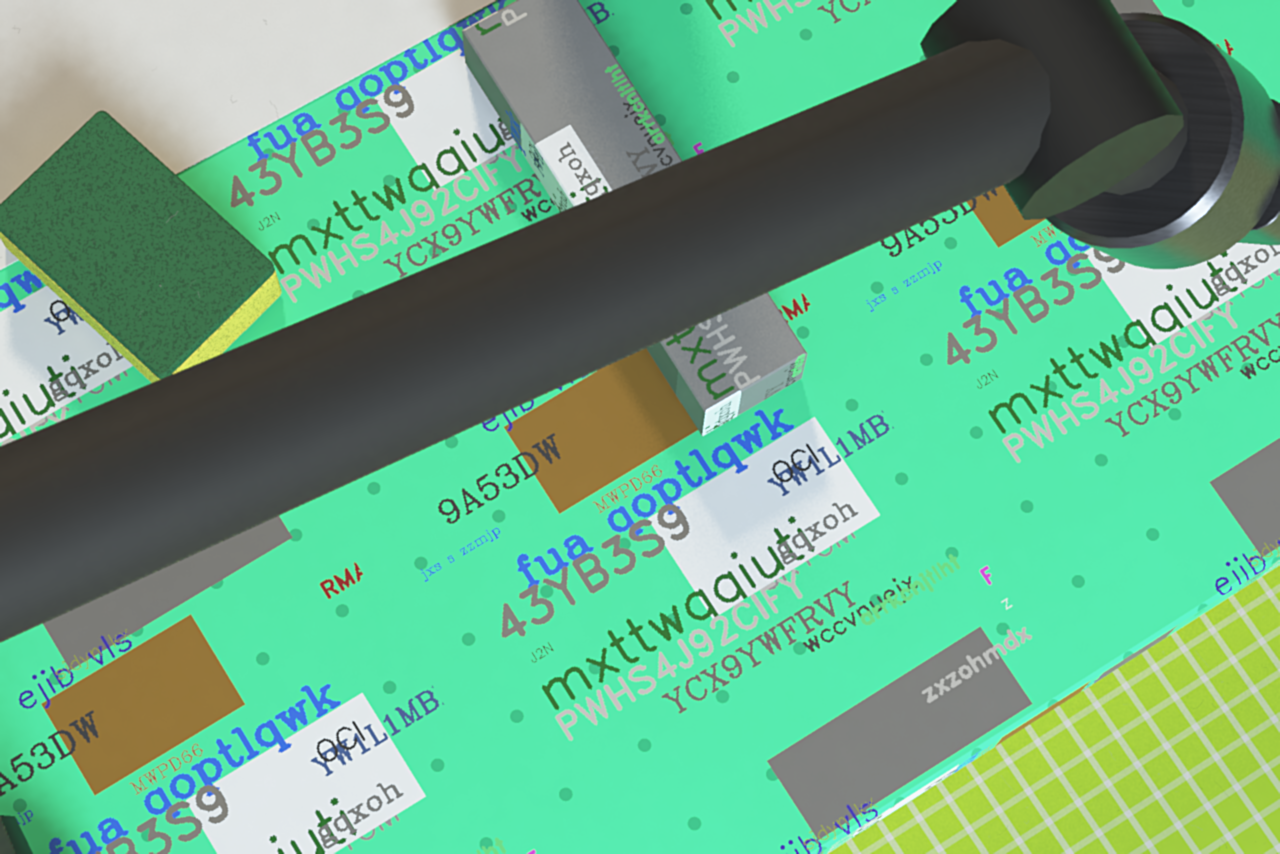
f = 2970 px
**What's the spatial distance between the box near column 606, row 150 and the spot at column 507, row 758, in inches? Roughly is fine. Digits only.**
10

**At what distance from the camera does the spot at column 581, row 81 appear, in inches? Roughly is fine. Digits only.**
48

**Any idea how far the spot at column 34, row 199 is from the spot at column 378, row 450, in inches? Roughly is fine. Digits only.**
21

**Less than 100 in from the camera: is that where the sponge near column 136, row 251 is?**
Yes

